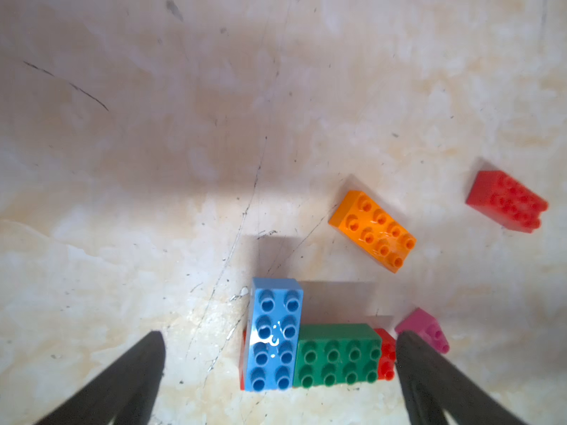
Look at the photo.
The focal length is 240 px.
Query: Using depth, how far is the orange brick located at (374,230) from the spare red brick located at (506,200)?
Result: My estimate is 12.8 cm.
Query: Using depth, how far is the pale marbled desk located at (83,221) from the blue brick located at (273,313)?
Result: My estimate is 13.4 cm.
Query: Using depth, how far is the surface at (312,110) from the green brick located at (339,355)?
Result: My estimate is 16.4 cm.
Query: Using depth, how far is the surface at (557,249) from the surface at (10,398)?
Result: My estimate is 48.8 cm.
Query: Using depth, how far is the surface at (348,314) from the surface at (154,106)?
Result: My estimate is 21.0 cm.
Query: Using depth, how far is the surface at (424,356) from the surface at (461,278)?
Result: My estimate is 19.6 cm.
